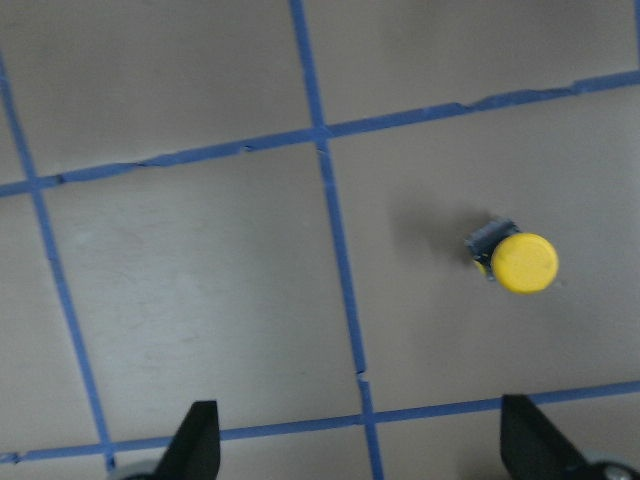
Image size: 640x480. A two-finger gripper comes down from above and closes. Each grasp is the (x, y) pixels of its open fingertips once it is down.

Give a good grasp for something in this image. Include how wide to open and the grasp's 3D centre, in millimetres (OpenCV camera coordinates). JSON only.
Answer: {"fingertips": [[482, 288], [539, 217]], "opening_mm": 60, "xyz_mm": [128, 9, 317]}

